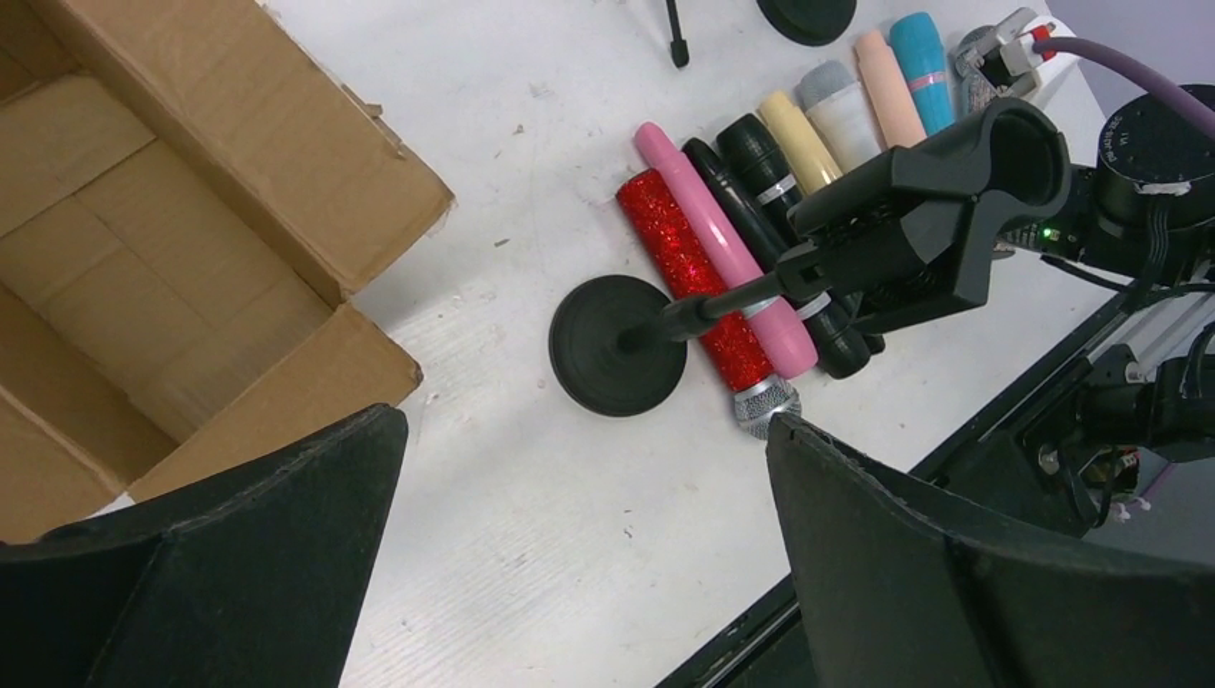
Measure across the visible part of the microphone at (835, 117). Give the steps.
True size ≈ 4.4 cm
Edge pixels: (818, 128), (864, 101)
Apparent size = sqrt((864 - 818)^2 + (128 - 101)^2) = 53 px
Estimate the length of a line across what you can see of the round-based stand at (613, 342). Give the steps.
True size ≈ 10.8 cm
Edge pixels: (590, 280), (640, 411)
Apparent size = sqrt((640 - 590)^2 + (411 - 280)^2) = 140 px
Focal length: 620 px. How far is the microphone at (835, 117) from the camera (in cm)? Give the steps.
Depth = focal length * true size / apparent size = 620 * 4.4 / 53 = 51.5 cm
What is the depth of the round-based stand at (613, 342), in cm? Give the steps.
Depth = focal length * true size / apparent size = 620 * 10.8 / 140 = 47.8 cm
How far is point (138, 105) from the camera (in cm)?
34.7
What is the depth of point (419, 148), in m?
0.46
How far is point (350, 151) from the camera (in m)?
0.29
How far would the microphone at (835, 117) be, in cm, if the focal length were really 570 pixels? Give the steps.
Depth = focal length * true size / apparent size = 570 * 4.4 / 53 = 47.3 cm
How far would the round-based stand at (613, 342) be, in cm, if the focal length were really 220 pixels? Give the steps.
Depth = focal length * true size / apparent size = 220 * 10.8 / 140 = 17.0 cm
